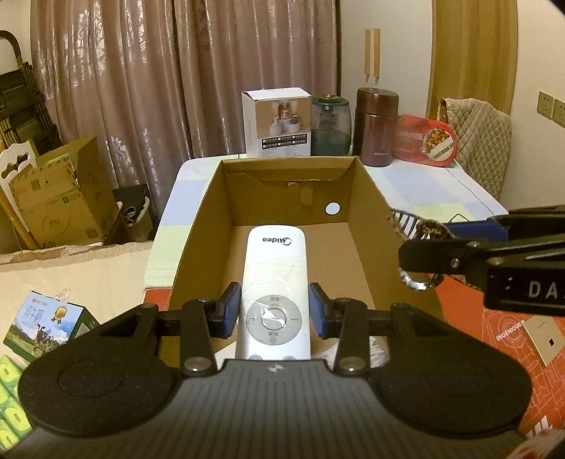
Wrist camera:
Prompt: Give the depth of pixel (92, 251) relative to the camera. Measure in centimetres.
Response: 81.5

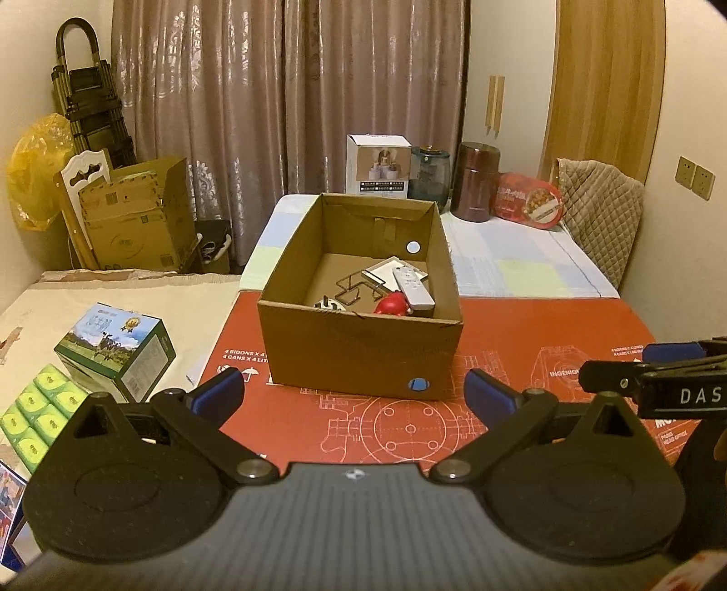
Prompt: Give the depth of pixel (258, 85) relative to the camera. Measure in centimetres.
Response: 141.9

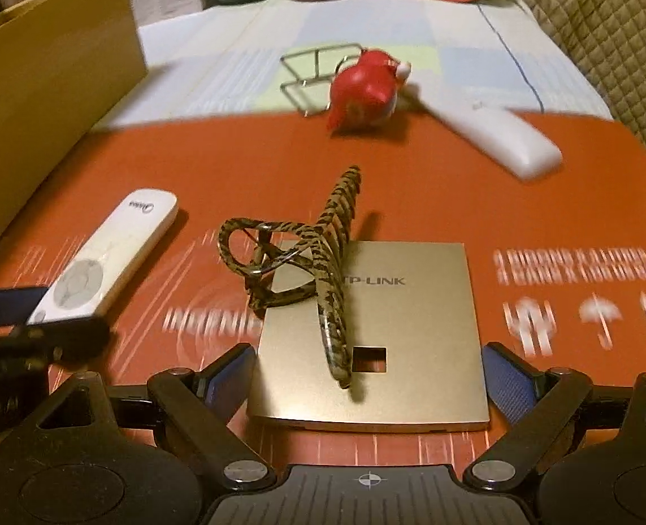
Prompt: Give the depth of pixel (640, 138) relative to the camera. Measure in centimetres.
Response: 62.4

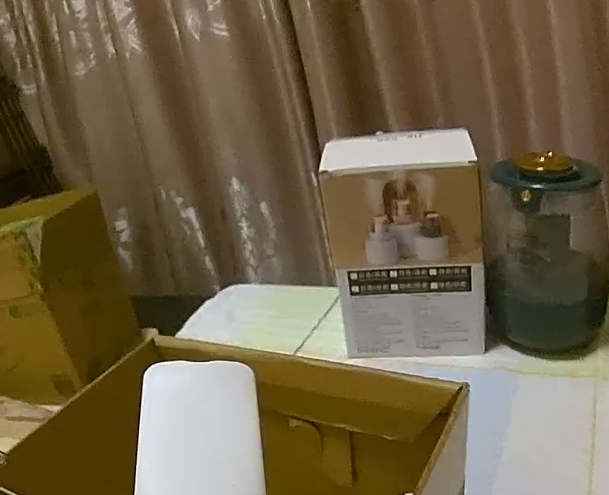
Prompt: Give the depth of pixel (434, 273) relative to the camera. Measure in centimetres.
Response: 50.3

